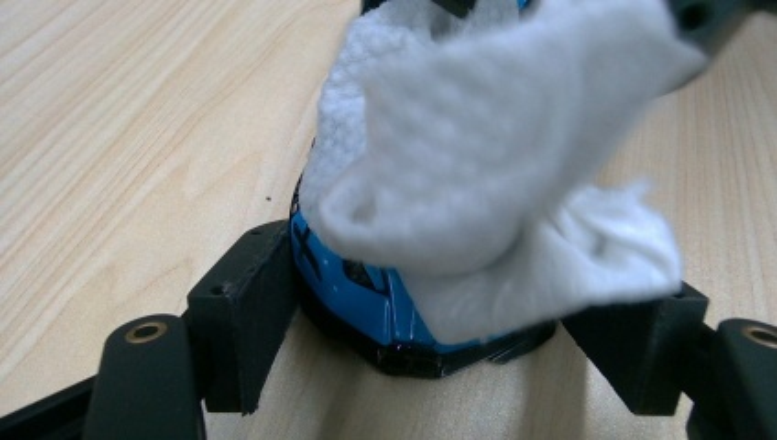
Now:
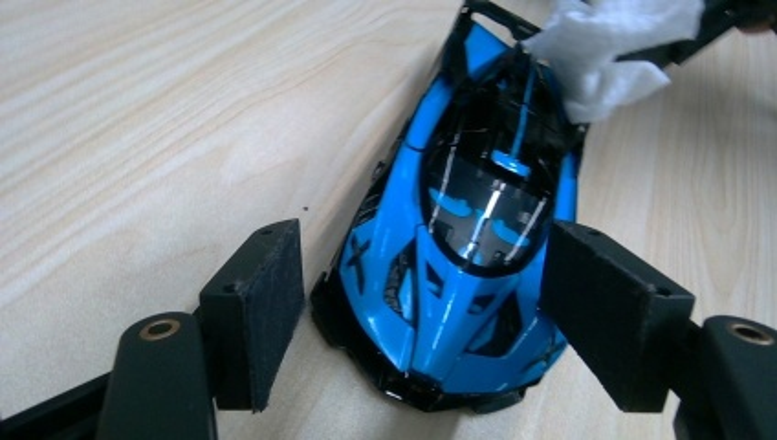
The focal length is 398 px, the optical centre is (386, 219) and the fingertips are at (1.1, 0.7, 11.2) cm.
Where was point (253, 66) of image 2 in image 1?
[200, 78]
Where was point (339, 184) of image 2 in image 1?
[299, 164]
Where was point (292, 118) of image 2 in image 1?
[243, 114]
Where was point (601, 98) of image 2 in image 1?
out of view
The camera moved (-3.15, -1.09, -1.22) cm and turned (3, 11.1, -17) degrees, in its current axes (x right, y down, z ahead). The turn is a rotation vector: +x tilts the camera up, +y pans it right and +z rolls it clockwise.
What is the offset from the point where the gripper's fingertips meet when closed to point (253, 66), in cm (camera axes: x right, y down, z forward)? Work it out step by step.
Same point in image 1: (200, 78)
Lens distortion: small
Corrected for the turn = (200, 78) rotated by (-3, -11.1, 17) degrees = (156, 23)
Parallax in x = 156 - 253 = -97 px
Pixels from centre = 156 - 386 = -230 px
Depth = (focal length * move right - pixels from centre * move ahead) / parallax = (398 * (-3.15) - (-230) * (-1.22)) / (-97) = (-1253.7 - 280.6) / (-97) = -1534.3 / (-97) = 15.8 cm
Right of the camera = (x - centre x) * depth / focal length = (253 - 386) * 15.8 / 398 = -5.3 cm
Down from the camera = (y - centre y) * depth / focal length = (66 - 219) * 15.8 / 398 = -6.1 cm
Offset = (right, down, depth) - fingertips = (-5.3, -6.1, 15.8) - (1.1, 0.7, 11.2) = (-6.4, -6.8, 4.6) cm
Would closing now pinch that exact spot? no
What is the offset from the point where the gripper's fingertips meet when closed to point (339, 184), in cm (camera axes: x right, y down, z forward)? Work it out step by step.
Same point in image 1: (299, 164)
Lens distortion: small
Corrected for the turn = (299, 164) rotated by (-3, -11.1, 17) degrees = (234, 146)
Parallax in x = 234 - 339 = -105 px
Pixels from centre = 234 - 386 = -152 px
Depth = (focal length * move right - pixels from centre * move ahead) / parallax = (398 * (-3.15) - (-152) * (-1.22)) / (-105) = (-1253.7 - 185.44) / (-105) = -1439.14 / (-105) = 13.7 cm
Right of the camera = (x - centre x) * depth / focal length = (339 - 386) * 13.7 / 398 = -1.6 cm
Down from the camera = (y - centre y) * depth / focal length = (184 - 219) * 13.7 / 398 = -1.2 cm
Offset = (right, down, depth) - fingertips = (-1.6, -1.2, 13.7) - (1.1, 0.7, 11.2) = (-2.7, -1.9, 2.5) cm
Would closing now pinch that exact spot? no
